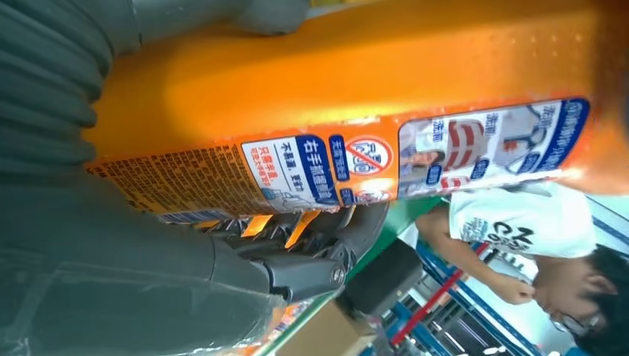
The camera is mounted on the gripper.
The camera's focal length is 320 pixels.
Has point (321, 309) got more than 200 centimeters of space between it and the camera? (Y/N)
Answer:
N
